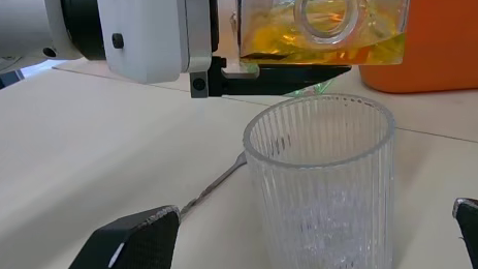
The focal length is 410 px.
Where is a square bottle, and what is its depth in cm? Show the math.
Location: (321, 20)
Endpoints: (236, 8), (407, 8)
Size in pixels = 407 - 236 = 171 px
Actual size ≈ 7.5 cm
Depth = focal length × actual size / size in pixels = 410 × 7.5 / 171 = 18.0 cm
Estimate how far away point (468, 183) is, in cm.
27.5
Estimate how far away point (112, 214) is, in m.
0.30
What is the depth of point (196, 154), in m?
0.35
